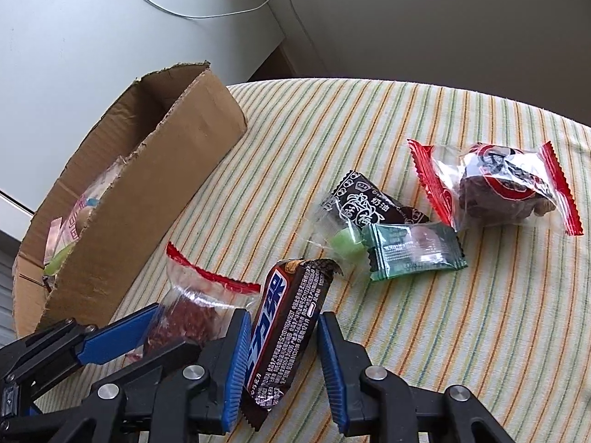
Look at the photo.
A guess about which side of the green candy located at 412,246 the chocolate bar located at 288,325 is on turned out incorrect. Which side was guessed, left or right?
right
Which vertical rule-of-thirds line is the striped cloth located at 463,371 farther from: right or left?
left
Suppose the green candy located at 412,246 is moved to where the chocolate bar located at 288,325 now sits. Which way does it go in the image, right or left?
left
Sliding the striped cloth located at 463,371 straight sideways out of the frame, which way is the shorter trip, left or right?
right
